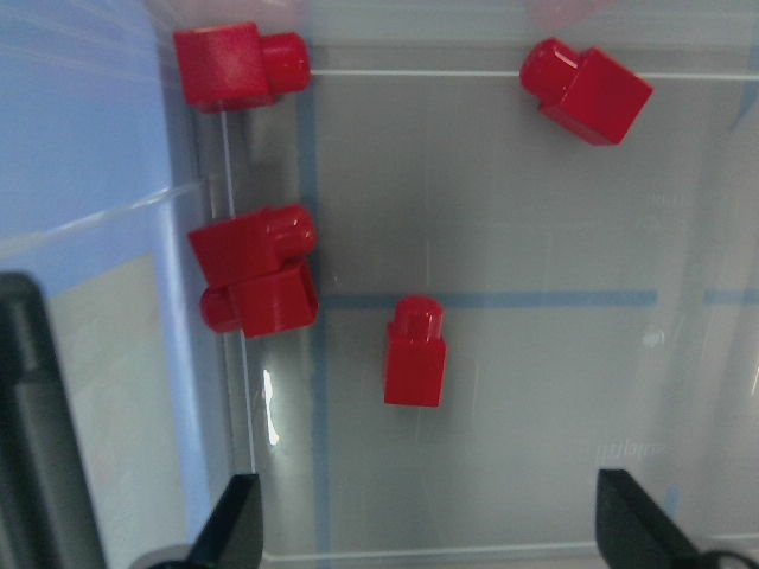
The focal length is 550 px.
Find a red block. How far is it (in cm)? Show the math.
Location: (586, 91)
Endpoints: (530, 54), (632, 122)
Size in the image = √((632 - 530)² + (122 - 54)²) = 123 px
Real size ≈ 6.0 cm
Depth = focal length × real size / size in the image = 550 × 6.0 / 123 = 26.8 cm
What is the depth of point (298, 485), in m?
0.354
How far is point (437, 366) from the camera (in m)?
0.295
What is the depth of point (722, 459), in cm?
36.8
